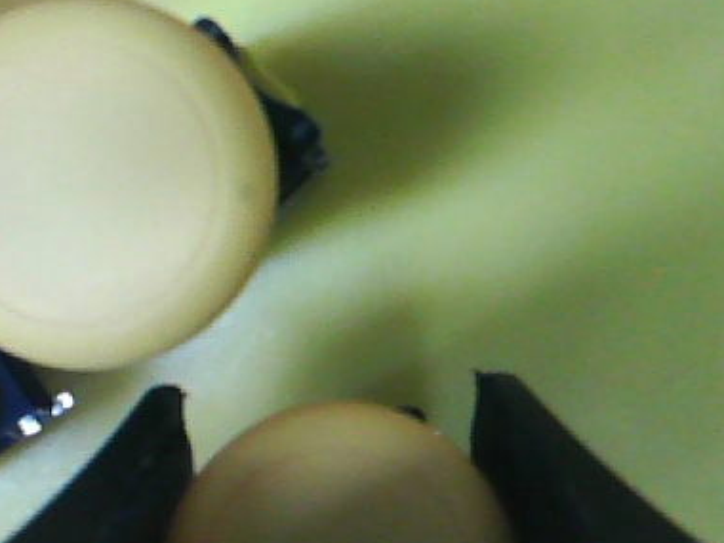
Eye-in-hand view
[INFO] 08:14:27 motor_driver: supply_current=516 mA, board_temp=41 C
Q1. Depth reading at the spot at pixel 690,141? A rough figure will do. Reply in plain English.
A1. Estimated at 0.17 meters.

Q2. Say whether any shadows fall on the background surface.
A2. Yes, they do

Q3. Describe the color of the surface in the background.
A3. Yellowish green

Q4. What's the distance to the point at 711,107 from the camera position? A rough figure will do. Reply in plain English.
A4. Roughly 0.17 meters from the viewpoint.

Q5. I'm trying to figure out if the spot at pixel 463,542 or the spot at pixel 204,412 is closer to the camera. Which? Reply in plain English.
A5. Going with the spot at pixel 463,542.

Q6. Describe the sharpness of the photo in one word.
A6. Blurry

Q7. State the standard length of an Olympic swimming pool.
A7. An Olympic swimming pool is 50 meters long.

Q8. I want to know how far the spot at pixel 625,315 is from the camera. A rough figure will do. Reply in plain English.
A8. Around 0.17 meters.

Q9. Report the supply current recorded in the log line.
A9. 516 mA

